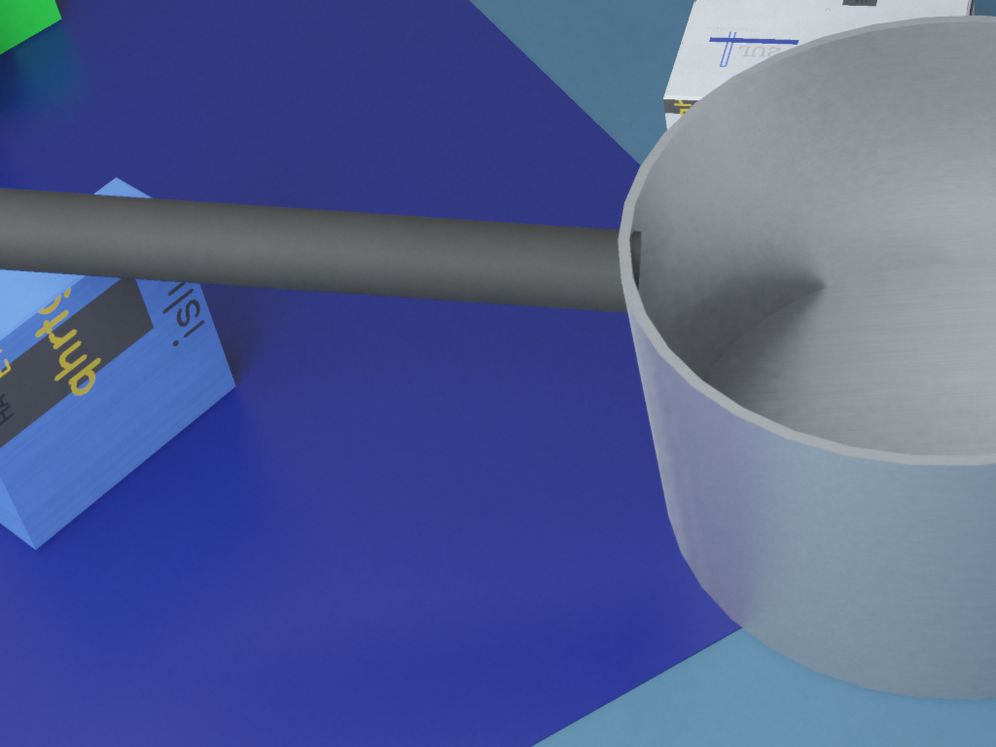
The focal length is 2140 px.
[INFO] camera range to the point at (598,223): 713mm
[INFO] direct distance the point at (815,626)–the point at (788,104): 155mm
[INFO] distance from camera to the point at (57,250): 566mm
